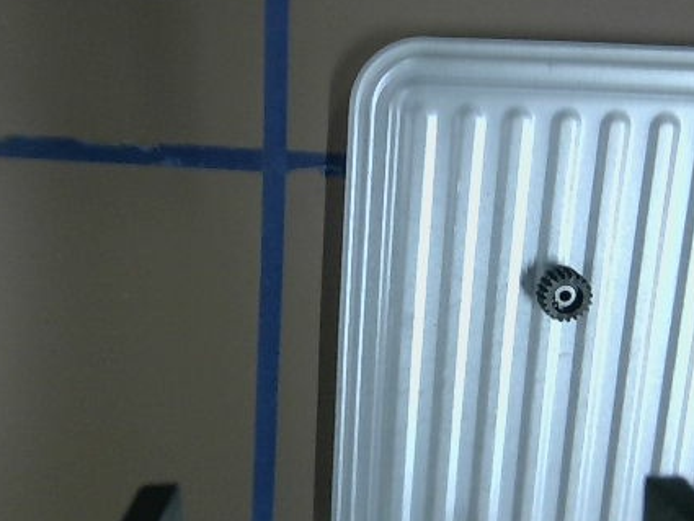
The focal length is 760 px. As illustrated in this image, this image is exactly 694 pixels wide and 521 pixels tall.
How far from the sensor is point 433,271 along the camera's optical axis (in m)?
0.327

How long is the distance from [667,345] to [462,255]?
98mm

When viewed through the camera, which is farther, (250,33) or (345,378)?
(345,378)

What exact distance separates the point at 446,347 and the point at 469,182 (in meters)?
0.074

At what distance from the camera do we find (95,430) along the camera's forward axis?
355mm

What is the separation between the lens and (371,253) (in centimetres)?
32.7

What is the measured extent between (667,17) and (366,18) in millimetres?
120

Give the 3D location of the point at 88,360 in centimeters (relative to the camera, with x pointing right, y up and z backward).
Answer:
(-11.6, -4.5, -34.6)

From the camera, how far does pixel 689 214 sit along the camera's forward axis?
31.7 cm

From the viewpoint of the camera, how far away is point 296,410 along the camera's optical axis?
34.8 centimetres

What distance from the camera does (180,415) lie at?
0.351 meters

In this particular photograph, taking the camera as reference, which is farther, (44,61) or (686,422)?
(686,422)

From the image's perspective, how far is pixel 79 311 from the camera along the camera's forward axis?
34.0 centimetres

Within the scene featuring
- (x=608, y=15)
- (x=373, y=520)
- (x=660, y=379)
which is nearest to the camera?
(x=608, y=15)

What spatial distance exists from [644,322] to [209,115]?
206 mm

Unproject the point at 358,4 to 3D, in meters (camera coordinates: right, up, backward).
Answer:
(0.005, 0.103, -0.302)

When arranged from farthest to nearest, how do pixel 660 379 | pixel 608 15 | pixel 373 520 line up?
pixel 373 520 → pixel 660 379 → pixel 608 15

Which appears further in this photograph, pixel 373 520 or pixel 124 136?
pixel 373 520

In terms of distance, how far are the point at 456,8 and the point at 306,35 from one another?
62 millimetres

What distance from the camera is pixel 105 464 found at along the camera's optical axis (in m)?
0.359

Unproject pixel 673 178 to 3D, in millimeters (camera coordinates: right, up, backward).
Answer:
(136, 34, -314)

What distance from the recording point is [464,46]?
11.76 inches

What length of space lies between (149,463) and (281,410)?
68 mm
